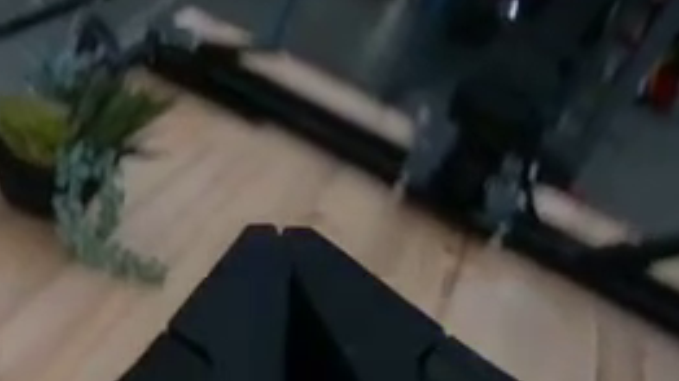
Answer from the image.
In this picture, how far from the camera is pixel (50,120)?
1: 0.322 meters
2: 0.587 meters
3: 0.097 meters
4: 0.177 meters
2
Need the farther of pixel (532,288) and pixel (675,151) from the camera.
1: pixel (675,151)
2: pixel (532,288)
1
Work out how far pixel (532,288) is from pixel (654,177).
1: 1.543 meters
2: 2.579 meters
2
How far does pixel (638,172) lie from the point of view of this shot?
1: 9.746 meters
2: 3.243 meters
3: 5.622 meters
2
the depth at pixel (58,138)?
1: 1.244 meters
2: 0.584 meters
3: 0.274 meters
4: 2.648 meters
2
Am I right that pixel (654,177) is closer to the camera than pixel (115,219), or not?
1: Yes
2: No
2
